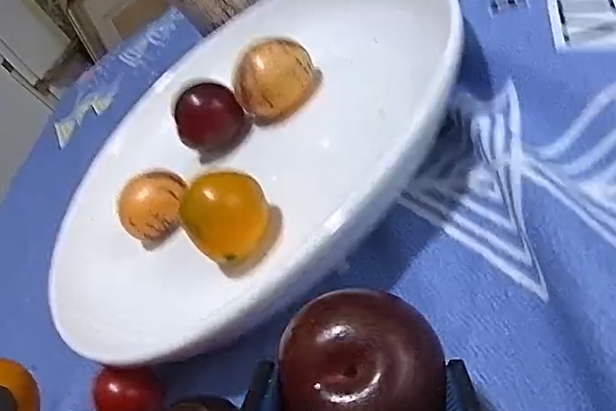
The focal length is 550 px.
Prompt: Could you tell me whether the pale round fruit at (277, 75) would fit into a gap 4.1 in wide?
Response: Yes

